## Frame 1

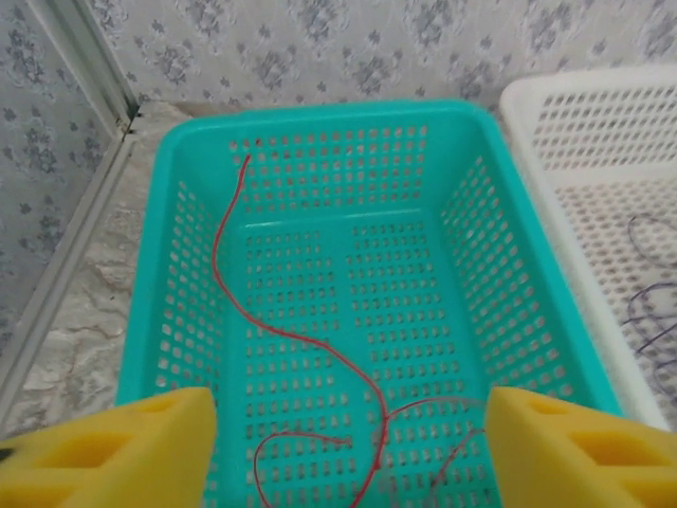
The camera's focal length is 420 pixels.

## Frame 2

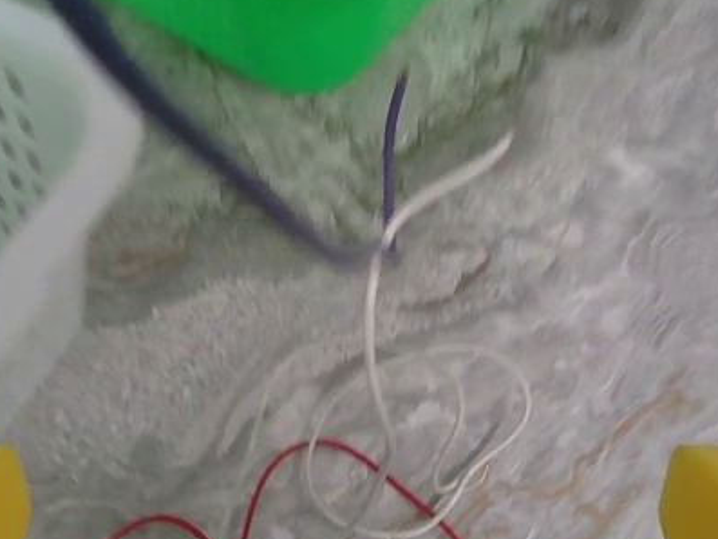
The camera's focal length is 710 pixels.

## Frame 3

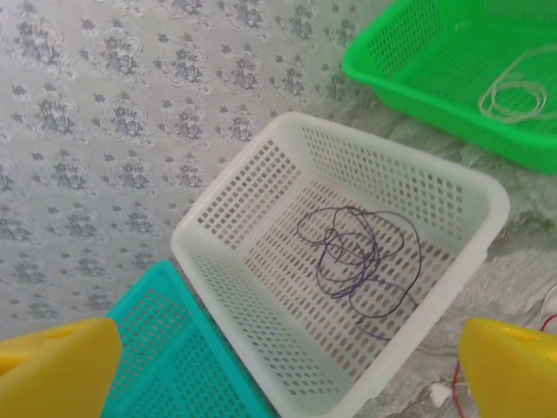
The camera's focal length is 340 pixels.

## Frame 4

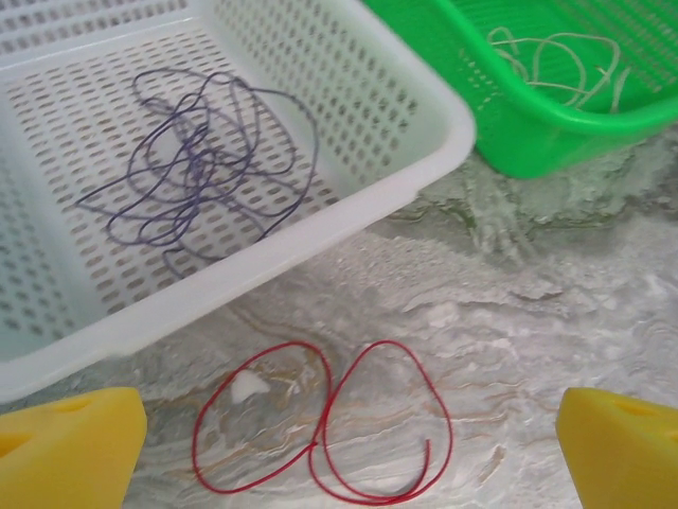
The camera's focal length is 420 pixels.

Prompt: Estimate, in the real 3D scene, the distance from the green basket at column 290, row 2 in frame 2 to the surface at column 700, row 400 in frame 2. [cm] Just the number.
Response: 19.3

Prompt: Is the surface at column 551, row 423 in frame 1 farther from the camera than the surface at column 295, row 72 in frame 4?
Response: no

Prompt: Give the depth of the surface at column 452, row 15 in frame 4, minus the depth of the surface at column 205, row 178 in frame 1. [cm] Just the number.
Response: -6.0

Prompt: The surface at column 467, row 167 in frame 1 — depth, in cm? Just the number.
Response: 34.2

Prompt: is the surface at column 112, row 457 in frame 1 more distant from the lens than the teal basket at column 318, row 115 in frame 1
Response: no

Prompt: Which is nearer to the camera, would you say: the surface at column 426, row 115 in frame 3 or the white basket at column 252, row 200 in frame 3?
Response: surface at column 426, row 115 in frame 3

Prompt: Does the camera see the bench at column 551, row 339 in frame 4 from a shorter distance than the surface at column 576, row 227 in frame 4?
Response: yes

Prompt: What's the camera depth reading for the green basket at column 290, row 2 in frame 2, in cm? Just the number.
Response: 23.0

